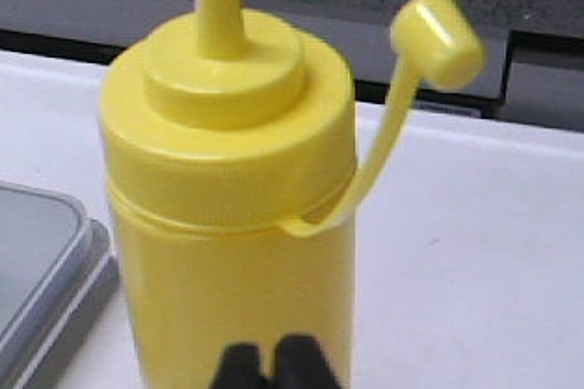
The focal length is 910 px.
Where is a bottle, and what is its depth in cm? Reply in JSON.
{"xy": [235, 183], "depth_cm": 19.5}
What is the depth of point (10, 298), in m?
0.335
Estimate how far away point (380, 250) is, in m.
0.406
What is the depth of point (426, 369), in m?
0.352
